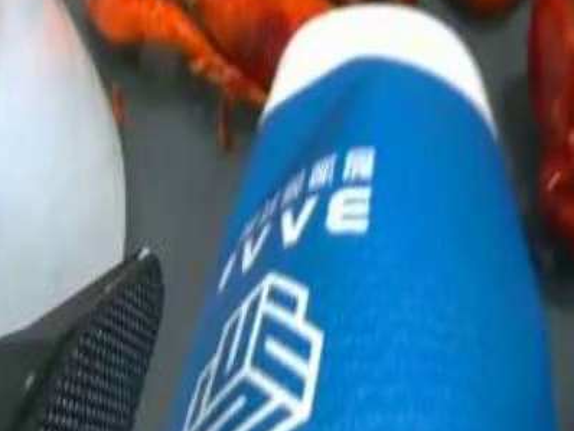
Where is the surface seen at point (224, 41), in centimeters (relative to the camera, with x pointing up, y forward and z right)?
(3.9, 21.5, -1.8)

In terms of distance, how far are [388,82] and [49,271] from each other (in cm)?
8.6

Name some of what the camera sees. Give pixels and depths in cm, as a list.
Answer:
- cup [362,355]: 10.8 cm

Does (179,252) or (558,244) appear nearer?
(558,244)

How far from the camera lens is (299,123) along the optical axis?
0.145 m

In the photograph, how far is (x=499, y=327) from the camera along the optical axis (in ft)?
0.373

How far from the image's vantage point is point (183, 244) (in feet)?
0.724

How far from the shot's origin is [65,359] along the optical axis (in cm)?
9.2

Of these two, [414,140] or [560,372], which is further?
[560,372]

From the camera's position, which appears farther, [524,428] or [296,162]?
[296,162]

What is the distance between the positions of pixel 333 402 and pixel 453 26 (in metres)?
0.128

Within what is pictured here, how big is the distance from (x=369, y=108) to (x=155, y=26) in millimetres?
108

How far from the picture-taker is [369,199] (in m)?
0.124

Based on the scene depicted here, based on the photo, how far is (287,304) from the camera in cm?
11.8

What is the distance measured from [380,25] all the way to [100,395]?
8.5 centimetres

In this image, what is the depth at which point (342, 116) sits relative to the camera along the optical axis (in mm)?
138

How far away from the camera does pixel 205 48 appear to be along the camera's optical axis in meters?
0.219

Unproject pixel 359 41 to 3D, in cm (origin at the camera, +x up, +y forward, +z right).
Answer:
(2.8, 15.0, 1.6)
